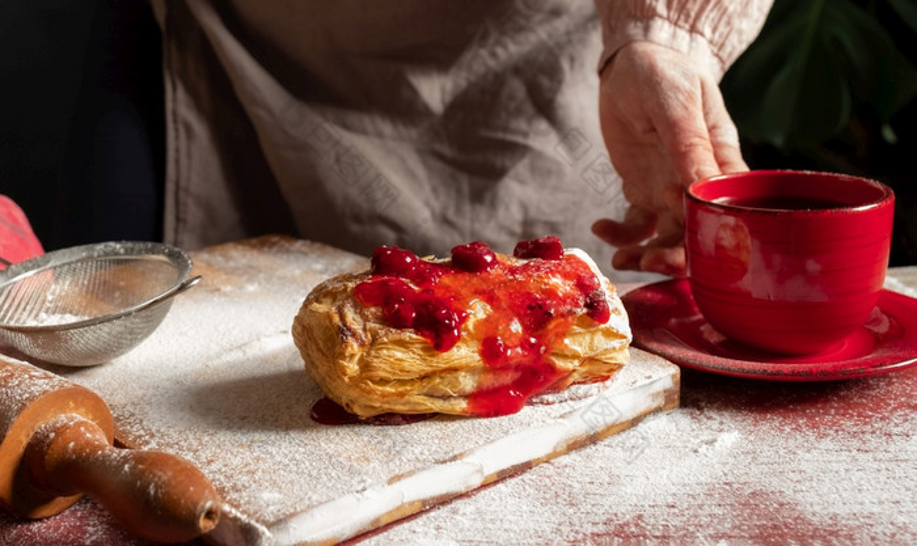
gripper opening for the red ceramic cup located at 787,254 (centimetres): 8.7
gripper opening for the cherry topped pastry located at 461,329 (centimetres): 6.8
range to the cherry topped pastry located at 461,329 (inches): 22.8
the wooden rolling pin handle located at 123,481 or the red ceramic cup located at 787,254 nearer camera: wooden rolling pin handle
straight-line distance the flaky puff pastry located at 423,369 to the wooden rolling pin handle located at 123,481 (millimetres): 133
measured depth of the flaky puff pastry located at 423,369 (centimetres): 57.4
